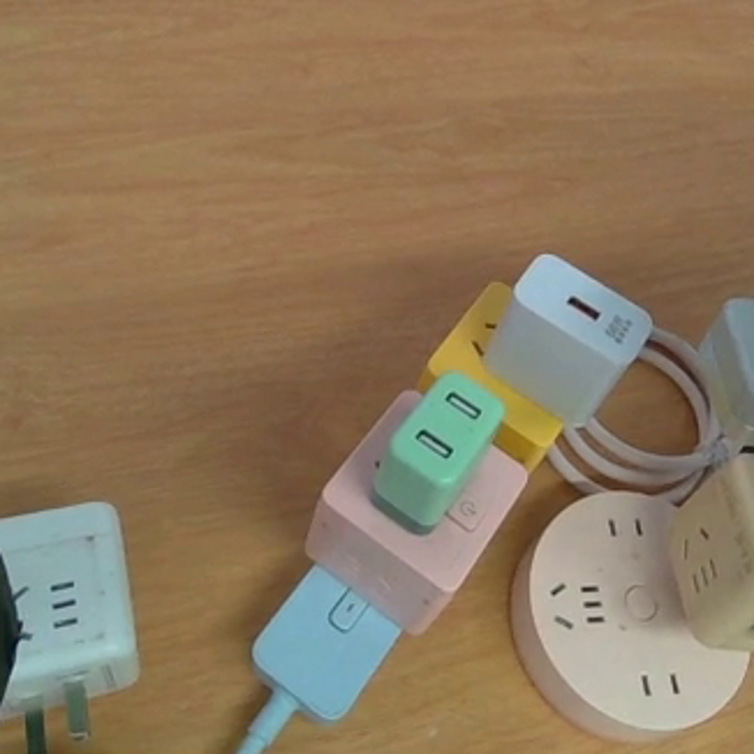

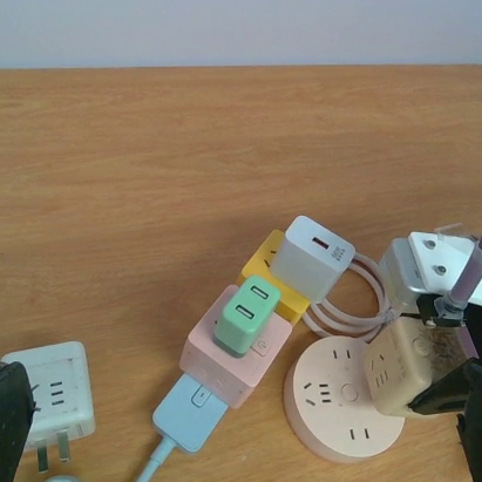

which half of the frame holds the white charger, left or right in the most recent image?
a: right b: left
b: left
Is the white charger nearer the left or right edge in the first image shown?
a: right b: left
b: left
